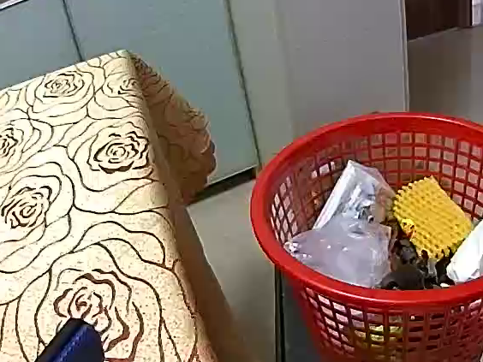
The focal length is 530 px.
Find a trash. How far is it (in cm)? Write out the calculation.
Location: (360, 192)
Endpoints: (331, 192), (385, 221)
Apparent size = sqrt((385 - 331)^2 + (221 - 192)^2) = 61 px
Actual size: about 4.9 cm
Distance from the camera = focal length * actual size / apparent size = 530 * 4.9 / 61 = 42.6 cm
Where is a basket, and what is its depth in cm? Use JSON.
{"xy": [398, 350], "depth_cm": 32.5}
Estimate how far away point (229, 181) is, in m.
1.54
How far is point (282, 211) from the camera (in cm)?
38.8
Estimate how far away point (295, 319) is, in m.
0.50
